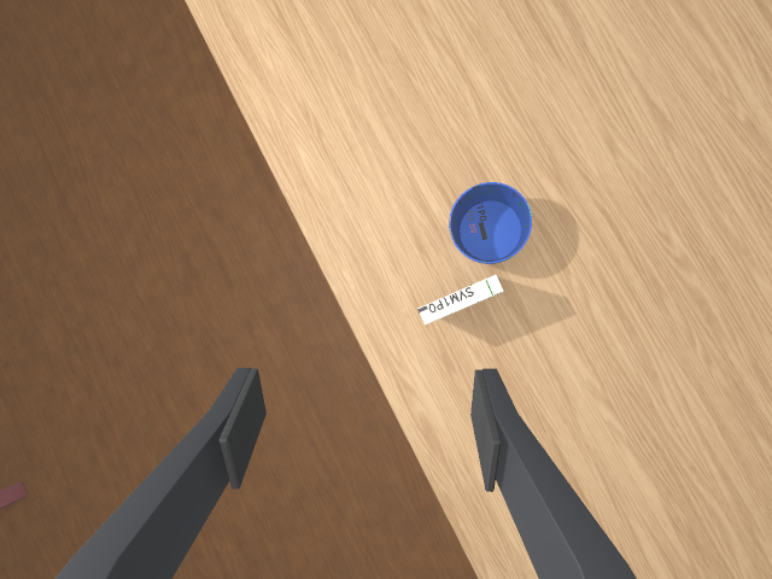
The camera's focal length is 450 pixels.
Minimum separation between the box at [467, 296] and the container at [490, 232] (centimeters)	1.2 centimetres
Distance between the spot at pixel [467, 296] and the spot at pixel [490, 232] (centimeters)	12.7 centimetres
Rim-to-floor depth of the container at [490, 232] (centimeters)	6.8 centimetres
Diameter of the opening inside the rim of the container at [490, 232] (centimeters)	7.9 centimetres
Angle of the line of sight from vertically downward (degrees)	13 deg
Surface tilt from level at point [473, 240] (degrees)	0 deg
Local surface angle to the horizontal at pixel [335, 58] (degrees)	0 deg
